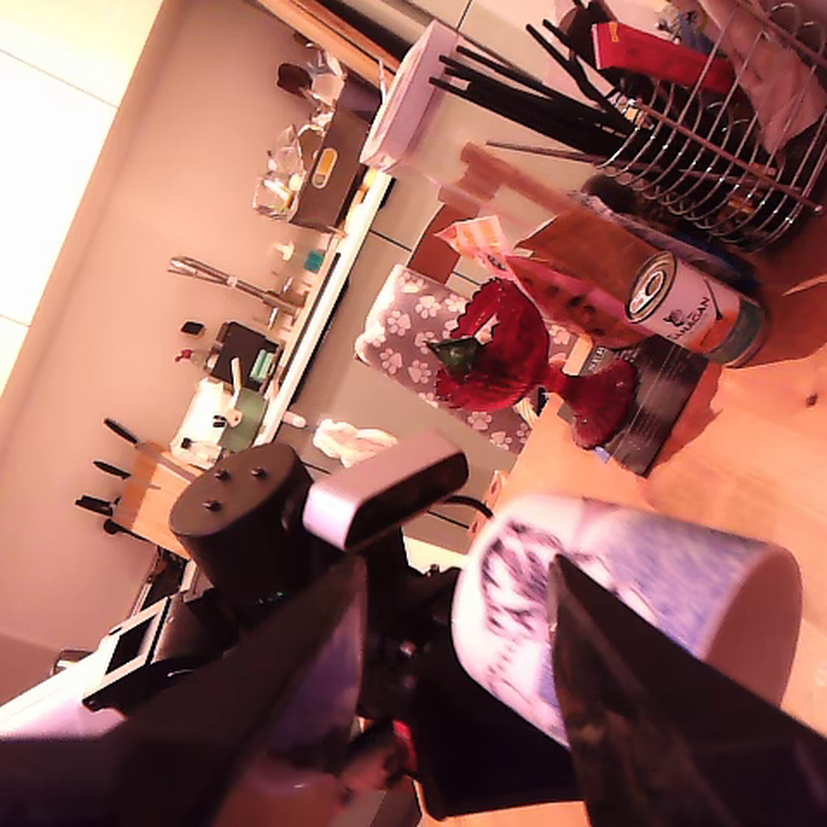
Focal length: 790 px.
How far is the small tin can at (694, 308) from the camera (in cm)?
55.6
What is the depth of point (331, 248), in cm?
211.3
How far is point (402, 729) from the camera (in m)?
0.283
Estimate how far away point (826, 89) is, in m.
0.559
